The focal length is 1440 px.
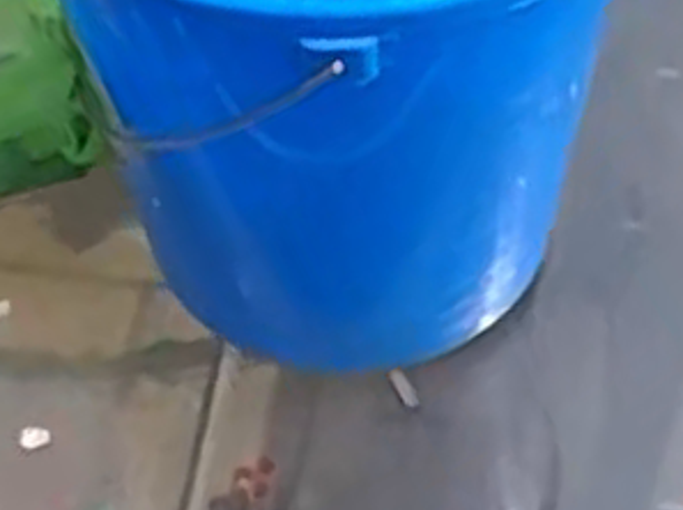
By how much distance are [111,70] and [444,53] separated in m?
0.187

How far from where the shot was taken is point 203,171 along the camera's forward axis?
89.2 cm

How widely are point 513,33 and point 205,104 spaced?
179 mm

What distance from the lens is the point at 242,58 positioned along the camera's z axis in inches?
27.18

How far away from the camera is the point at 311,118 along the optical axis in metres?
0.852

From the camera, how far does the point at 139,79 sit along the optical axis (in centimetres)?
78.6

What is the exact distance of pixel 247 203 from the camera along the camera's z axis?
2.955ft

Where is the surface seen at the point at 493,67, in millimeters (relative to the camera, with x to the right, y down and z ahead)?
(87, -108, 817)

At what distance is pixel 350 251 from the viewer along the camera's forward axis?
2.982 feet

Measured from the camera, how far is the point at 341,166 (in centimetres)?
87.8

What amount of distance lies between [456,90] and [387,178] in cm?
7.6

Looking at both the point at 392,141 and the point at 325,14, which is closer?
the point at 325,14

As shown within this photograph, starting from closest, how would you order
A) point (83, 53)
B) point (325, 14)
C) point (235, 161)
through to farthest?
1. point (325, 14)
2. point (83, 53)
3. point (235, 161)

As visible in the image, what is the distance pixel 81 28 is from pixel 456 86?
0.218m

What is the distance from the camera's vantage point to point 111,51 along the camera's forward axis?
2.536 feet

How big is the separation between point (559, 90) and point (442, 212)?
10.5cm

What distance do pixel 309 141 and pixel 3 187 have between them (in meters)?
0.266

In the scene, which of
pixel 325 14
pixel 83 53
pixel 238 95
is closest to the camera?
pixel 325 14

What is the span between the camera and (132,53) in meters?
0.761

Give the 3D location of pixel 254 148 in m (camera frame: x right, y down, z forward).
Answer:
(-0.053, -0.065, 0.877)

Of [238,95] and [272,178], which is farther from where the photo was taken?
[272,178]

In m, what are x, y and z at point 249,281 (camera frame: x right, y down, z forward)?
(-0.059, 0.017, 0.927)
